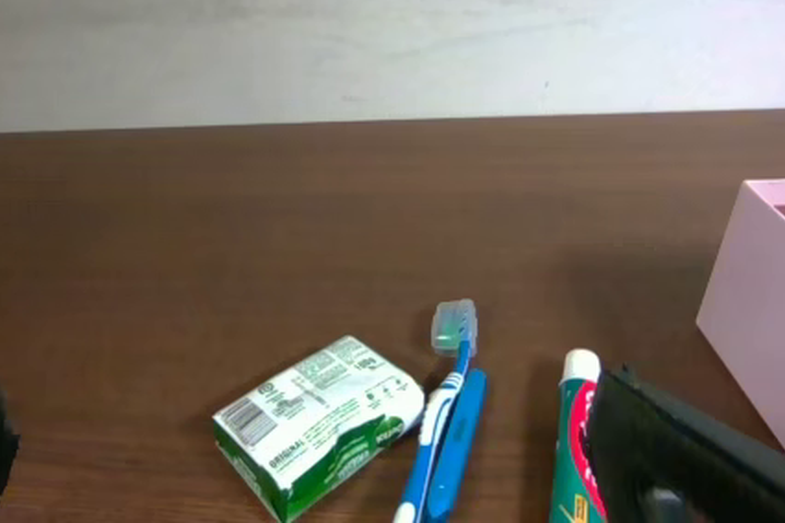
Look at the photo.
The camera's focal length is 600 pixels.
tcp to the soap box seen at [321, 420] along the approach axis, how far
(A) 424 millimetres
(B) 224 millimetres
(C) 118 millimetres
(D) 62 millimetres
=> C
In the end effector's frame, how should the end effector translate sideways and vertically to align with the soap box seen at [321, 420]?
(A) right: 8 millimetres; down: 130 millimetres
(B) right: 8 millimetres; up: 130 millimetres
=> A
